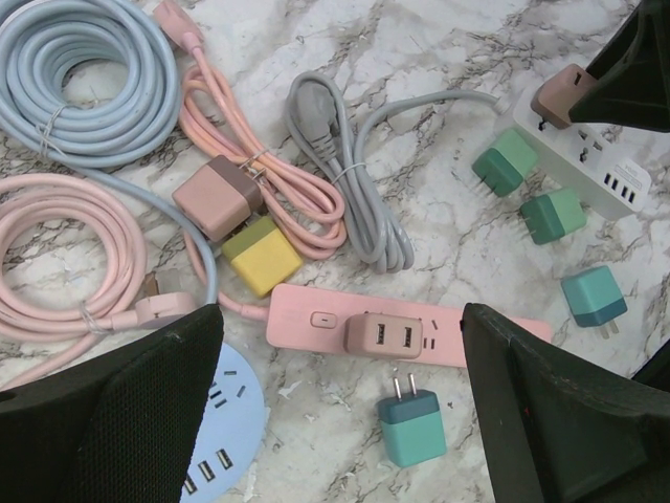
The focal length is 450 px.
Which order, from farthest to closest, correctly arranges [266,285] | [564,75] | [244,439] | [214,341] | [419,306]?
[564,75], [419,306], [266,285], [244,439], [214,341]

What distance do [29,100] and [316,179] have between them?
7.39 inches

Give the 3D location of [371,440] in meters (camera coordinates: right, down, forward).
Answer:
(0.027, 0.142, 0.336)

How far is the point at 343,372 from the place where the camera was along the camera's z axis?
1.120 ft

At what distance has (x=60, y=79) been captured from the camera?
0.325 metres

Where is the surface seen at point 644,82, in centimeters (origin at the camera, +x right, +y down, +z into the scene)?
(21.2, -11.6, 29.6)

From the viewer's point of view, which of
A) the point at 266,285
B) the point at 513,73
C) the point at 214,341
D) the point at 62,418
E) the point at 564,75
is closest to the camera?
the point at 62,418

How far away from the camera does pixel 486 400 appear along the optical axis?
0.121 meters

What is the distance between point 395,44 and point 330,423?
0.331 m

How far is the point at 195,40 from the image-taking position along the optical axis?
1.094 feet

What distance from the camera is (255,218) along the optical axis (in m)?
0.345

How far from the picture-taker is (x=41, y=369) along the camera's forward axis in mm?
292

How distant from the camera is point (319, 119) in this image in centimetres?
32.7

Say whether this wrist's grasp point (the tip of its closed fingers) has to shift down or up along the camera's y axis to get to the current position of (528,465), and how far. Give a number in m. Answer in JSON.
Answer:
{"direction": "down", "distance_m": 0.024}

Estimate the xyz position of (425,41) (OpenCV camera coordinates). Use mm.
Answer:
(85, -197, 422)

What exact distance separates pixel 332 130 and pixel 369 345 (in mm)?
170

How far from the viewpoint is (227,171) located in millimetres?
312

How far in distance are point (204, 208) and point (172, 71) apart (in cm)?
9.3

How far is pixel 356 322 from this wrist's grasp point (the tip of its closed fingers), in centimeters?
14.0

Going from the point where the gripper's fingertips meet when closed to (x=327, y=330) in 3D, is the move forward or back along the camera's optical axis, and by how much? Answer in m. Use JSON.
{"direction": "forward", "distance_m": 0.167}

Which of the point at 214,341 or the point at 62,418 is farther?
the point at 214,341

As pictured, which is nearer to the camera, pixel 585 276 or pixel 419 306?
pixel 419 306

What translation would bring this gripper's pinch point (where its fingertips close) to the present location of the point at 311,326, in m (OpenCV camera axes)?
(-0.018, 0.031, 0.166)

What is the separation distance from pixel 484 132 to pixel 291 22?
0.649ft

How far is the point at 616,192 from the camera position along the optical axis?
0.404 metres

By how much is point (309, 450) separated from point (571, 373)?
0.275 m

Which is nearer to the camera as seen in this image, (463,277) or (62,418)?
(62,418)
